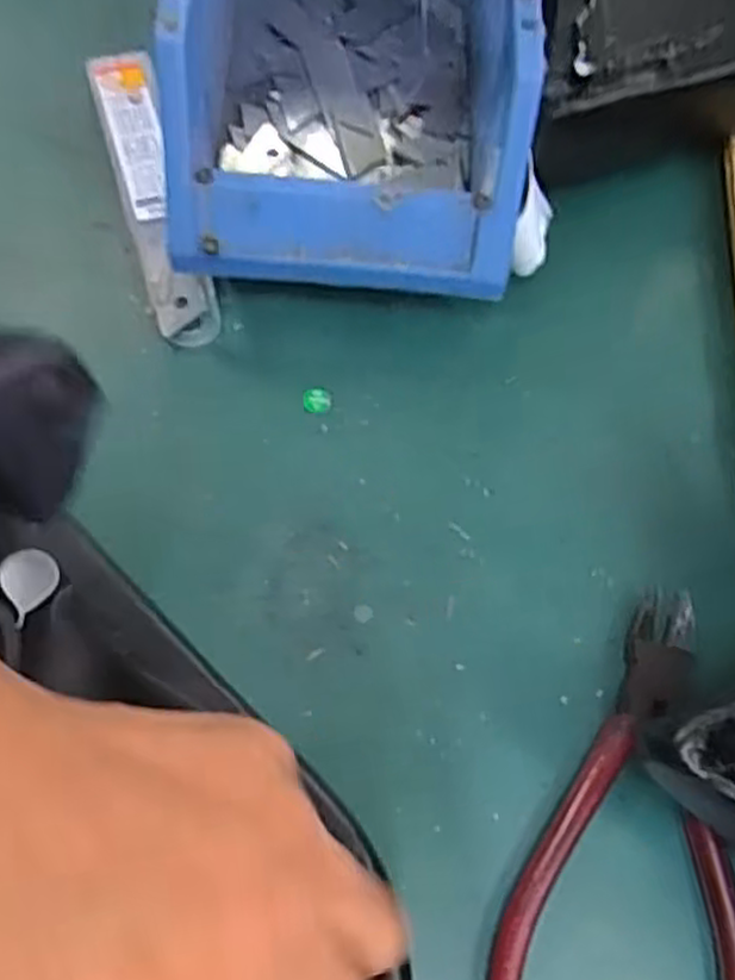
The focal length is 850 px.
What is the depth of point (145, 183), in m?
0.310
